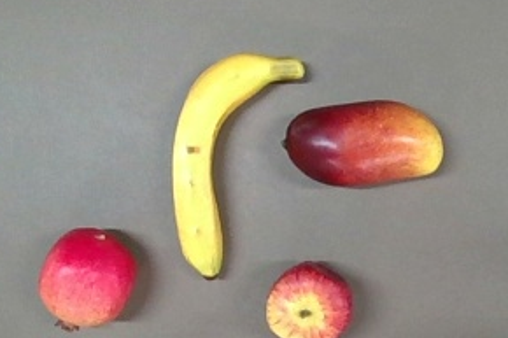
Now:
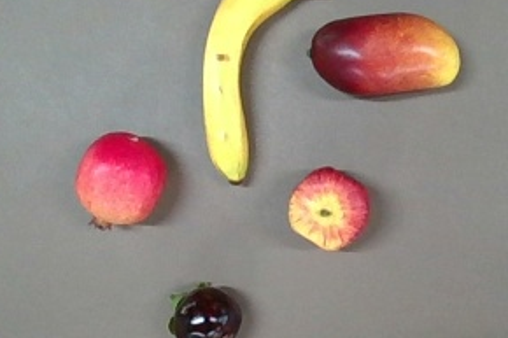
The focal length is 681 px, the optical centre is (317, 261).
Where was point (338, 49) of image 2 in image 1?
[315, 141]
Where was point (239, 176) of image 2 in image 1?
[213, 271]
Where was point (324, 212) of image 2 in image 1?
[304, 313]
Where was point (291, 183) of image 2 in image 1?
[269, 276]
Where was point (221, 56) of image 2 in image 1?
[191, 149]
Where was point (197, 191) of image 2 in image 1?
[169, 286]
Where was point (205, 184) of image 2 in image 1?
[178, 279]
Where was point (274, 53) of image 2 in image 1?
[247, 140]
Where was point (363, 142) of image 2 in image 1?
[344, 232]
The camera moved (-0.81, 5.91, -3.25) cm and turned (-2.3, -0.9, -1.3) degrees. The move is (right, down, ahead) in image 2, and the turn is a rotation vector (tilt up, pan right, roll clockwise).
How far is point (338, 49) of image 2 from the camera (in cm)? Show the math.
Match in image 1: (315, 141)
Lens distortion: small
With the camera's turn undone = (315, 141) rotated by (2.3, 0.9, 1.3) degrees = (329, 113)
Disparity in y = 113 − 49 = 64 px
Pixels from centre = 113 − 261 = -148 px
Depth = (focal length × move down − pixels from centre × move ahead) ÷ disparity = (681 × 5.91 − (-148) × (-3.25)) ÷ 64 = (4024.71 − 481) ÷ 64 = 3543.71 ÷ 64 = 55.4 cm
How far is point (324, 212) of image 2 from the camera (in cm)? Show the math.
Match in image 1: (304, 313)
Lens distortion: small
With the camera's turn undone = (304, 313) rotated by (2.3, 0.9, 1.3) degrees = (314, 285)
Disparity in y = 285 − 212 = 73 px
Pixels from centre = 285 − 261 = 24 px
Depth = (focal length × move down − pixels from centre × move ahead) ÷ disparity = (681 × 5.91 − 24 × (-3.25)) ÷ 73 = (4024.71 − (-78)) ÷ 73 = 4102.71 ÷ 73 = 56.2 cm
